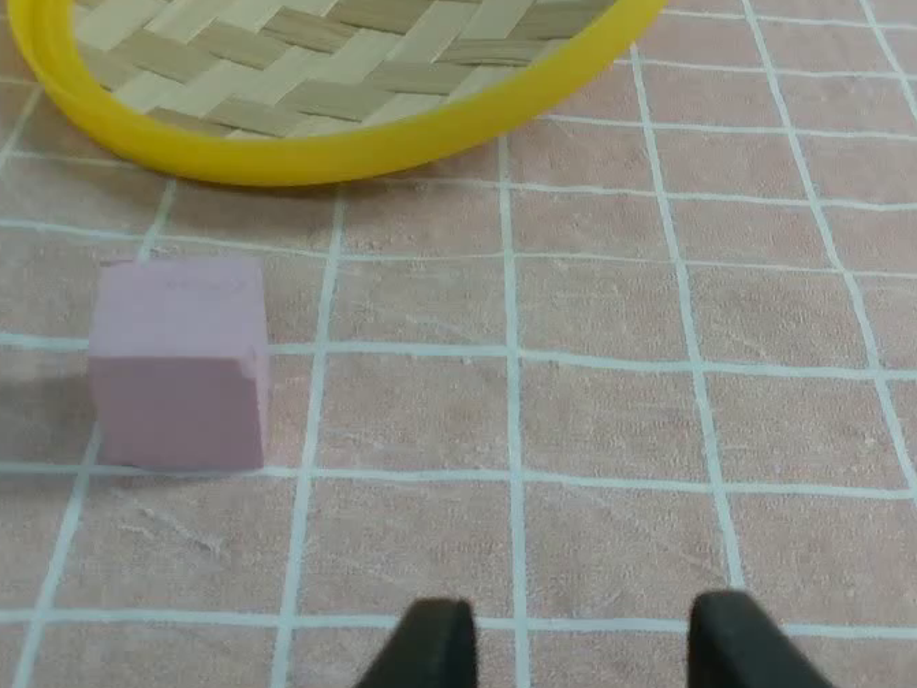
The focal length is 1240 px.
Calculate the distance from the basket @ (306, 14) to the pink cube @ (179, 319). I need it in centimeters.
18.2 centimetres.
Tell me if the pink cube @ (179, 319) is wider than 8.5 centimetres. Return a boolean.
False
